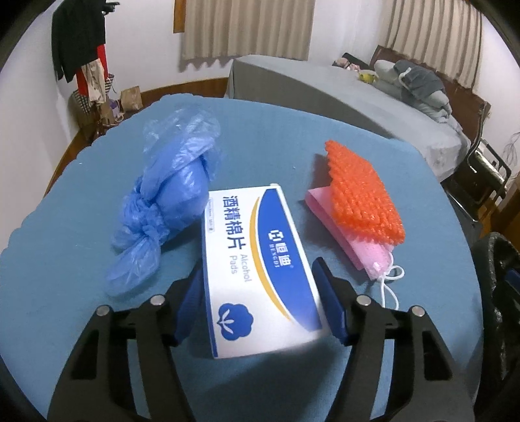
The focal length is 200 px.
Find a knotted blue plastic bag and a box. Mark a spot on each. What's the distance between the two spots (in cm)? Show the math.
Knotted blue plastic bag: pixel (168, 198), depth: about 10.1 cm
Box: pixel (262, 299), depth: about 8.7 cm
Difference across the image: about 7.0 cm
Depth difference = 10.1 - 8.7 = 1.4 cm
Total distance = sqrt(difference across the image^2 + depth difference^2) = sqrt(7.0^2 + 1.4^2) = 7.1 cm
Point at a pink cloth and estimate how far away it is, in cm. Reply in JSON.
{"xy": [369, 255], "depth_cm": 12.6}
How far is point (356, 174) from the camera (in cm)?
16.2
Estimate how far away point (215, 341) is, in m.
0.073
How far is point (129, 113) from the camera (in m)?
1.549
